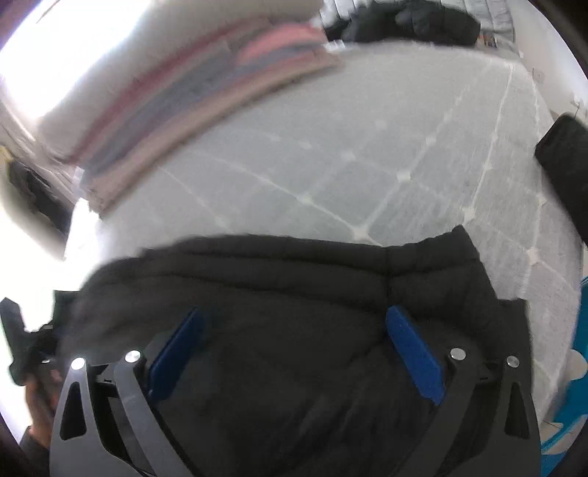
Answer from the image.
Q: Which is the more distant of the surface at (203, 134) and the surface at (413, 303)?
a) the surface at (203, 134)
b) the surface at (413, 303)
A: a
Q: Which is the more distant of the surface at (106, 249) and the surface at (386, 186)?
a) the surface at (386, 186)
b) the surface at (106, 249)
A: b
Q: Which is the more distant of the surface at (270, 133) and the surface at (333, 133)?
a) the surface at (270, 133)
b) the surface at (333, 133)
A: a
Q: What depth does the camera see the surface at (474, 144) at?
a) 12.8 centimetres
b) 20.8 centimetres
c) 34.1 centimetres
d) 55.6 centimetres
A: b
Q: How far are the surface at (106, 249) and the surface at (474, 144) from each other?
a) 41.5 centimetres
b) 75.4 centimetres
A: b
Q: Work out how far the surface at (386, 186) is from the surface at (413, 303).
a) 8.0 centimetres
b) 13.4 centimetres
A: b
